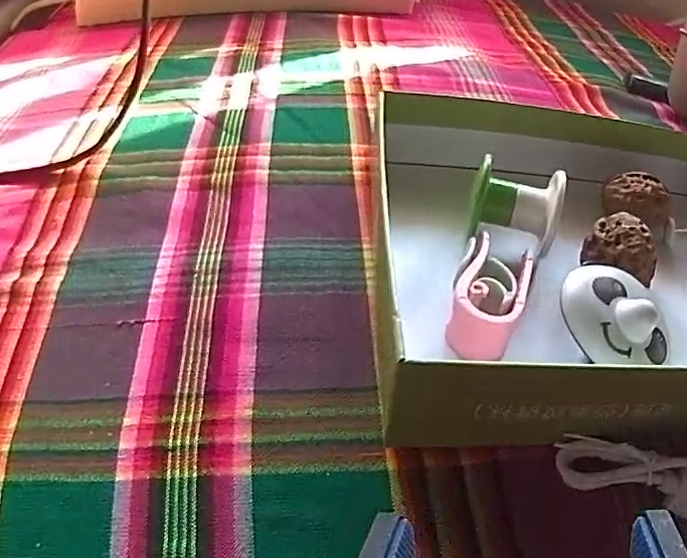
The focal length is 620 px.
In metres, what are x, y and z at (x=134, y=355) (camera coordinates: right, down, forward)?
(-0.067, 0.021, 0.188)

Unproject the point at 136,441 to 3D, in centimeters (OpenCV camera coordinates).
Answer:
(-6.0, 4.3, 16.5)

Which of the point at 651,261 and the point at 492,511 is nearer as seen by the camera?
the point at 492,511

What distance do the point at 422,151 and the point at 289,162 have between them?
0.058 meters

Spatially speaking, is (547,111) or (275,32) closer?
(547,111)

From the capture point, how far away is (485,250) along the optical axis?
197 millimetres

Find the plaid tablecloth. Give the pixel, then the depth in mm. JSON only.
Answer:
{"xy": [68, 392], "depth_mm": 177}

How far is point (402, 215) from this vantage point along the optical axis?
240mm

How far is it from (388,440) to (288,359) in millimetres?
43

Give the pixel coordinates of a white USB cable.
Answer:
(652, 478)

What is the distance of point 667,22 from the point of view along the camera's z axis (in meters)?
0.556

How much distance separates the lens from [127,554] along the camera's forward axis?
14.1 cm

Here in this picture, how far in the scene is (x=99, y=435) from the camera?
166mm

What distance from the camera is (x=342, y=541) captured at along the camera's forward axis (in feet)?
0.477

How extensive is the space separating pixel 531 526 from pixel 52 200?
22.5cm

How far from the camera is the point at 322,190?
252 mm

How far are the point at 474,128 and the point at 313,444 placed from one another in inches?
6.11

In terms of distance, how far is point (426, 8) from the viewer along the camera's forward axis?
17.91 inches

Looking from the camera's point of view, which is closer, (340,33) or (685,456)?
(685,456)
